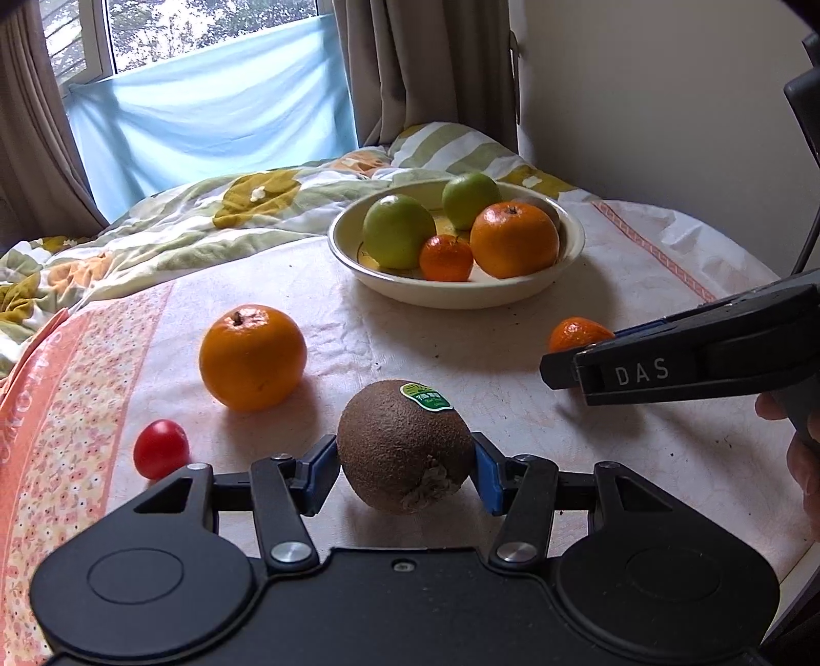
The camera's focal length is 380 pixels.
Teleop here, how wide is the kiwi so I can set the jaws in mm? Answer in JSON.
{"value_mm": 45}

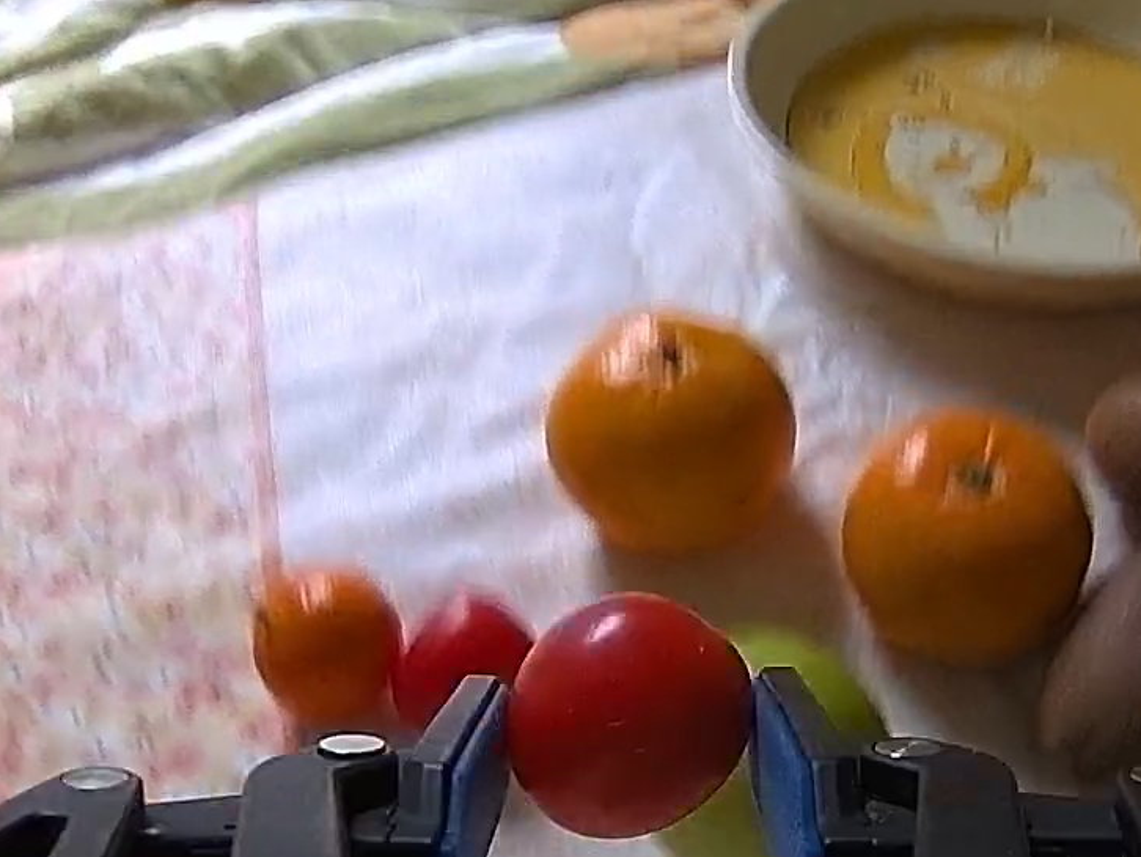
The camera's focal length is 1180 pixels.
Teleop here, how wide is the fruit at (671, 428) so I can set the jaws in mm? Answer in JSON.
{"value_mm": 58}

